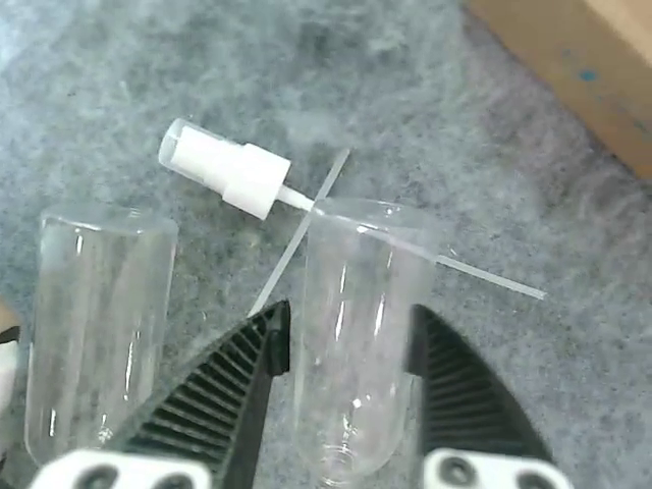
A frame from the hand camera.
Operator: Give the 3D distance separating the spot at (636,142) and the spot at (317,219). Reply in plain English.
Robot: The spot at (636,142) and the spot at (317,219) sit about 11.1 cm from each other.
Operator: Give me the range from the camera to the spot at (195,131). Reply in plain English.
Robot: In this image, the depth of the spot at (195,131) is roughly 16.2 cm.
Operator: what is distance of the spot at (536,118) to the camera
Reply in plain English.
Robot: Seen from the camera, the spot at (536,118) lies at a depth of 16.8 cm.
